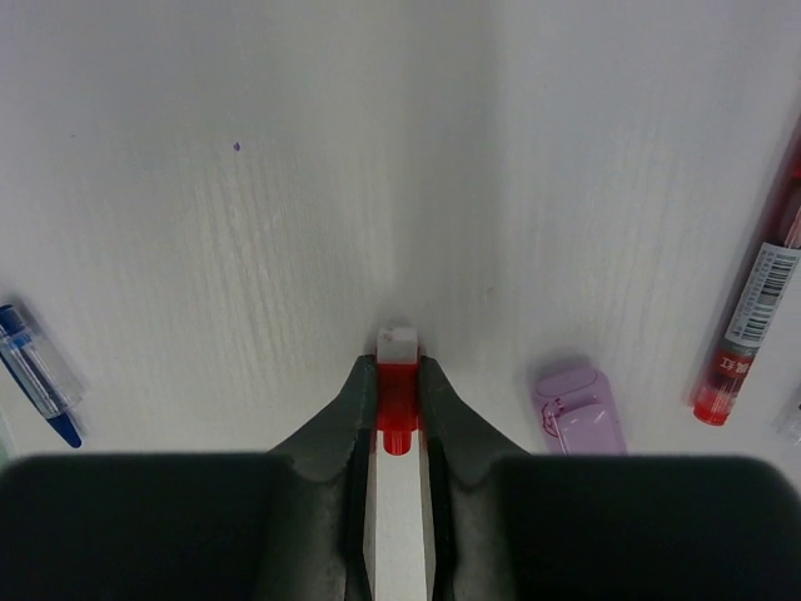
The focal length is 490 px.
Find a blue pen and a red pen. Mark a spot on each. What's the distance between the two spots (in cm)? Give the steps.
Blue pen: pixel (29, 357), depth ≈ 14.3 cm
Red pen: pixel (780, 251), depth ≈ 13.1 cm
Gap across the image ≈ 21.4 cm
Depth gap = 14.3 - 13.1 = 1.2 cm
Total distance = √(gap across the image² + depth gap²) = √(21.4² + 1.2²) = 21.4 cm
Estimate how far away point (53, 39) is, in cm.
11.5
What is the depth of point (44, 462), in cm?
3.4
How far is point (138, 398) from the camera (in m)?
0.155
